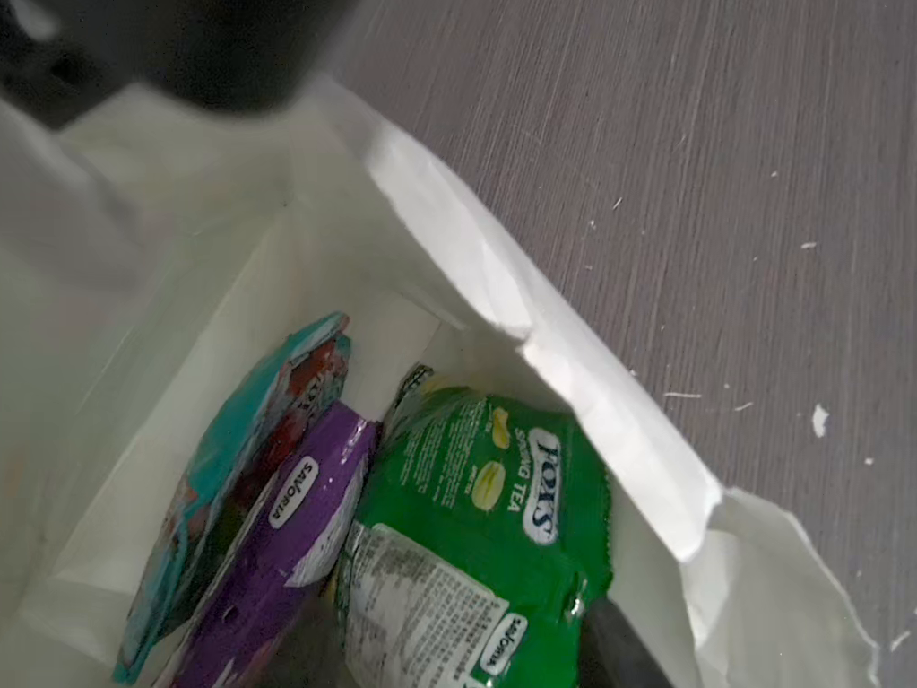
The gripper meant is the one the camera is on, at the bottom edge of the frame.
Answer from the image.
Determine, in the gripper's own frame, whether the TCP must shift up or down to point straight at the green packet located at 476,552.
Down.
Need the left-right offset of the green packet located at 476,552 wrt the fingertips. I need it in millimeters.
Right 10 mm.
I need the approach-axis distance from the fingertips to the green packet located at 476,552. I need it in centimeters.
Around 9.4 cm.
